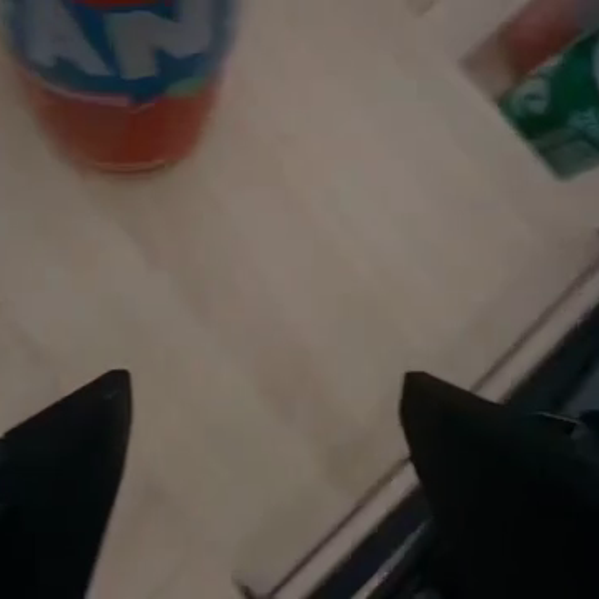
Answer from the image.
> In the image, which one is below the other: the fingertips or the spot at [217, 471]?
The spot at [217, 471]
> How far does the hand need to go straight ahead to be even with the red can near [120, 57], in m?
0.047
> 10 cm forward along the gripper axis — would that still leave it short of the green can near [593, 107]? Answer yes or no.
Yes
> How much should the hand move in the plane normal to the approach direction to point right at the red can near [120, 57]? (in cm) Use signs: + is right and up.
-3.5, 6.7
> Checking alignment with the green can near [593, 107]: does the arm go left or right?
right
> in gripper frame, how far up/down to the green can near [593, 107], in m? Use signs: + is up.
0.057
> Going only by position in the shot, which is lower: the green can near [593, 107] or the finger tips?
The finger tips
